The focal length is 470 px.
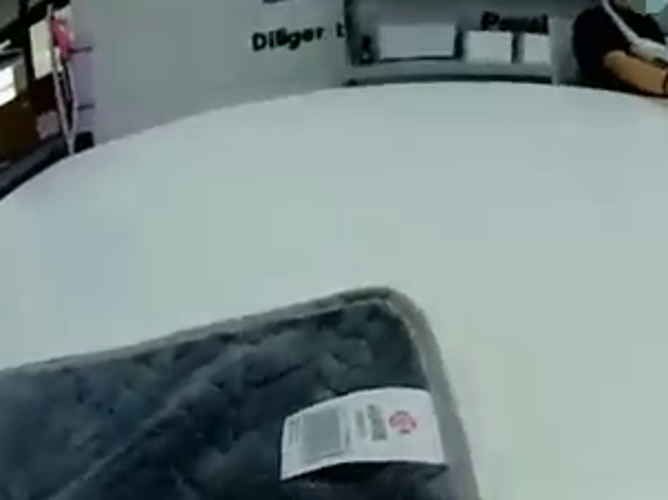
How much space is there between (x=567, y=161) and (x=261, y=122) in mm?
543

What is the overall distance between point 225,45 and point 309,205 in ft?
8.501

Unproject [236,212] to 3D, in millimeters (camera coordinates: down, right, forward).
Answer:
(-34, -83, 396)

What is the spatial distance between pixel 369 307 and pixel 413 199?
183 mm

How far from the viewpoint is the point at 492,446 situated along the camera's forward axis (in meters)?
0.145

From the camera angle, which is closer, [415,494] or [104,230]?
[415,494]

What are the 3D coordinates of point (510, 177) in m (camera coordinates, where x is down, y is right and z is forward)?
(-0.067, 0.147, 0.380)

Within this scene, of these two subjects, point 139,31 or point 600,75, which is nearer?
point 600,75

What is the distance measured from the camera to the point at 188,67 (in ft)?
8.525

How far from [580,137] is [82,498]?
577 millimetres

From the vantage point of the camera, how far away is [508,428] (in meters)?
0.150

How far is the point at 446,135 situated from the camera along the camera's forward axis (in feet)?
1.743

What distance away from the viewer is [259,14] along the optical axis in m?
2.497

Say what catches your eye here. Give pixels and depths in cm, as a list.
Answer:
- towel [133, 481]: 13.4 cm
- white sewn-in label [358, 432]: 13.3 cm

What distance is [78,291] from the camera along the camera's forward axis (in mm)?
331

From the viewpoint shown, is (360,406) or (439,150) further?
(439,150)

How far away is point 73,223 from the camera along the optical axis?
513mm

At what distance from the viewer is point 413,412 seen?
135 millimetres
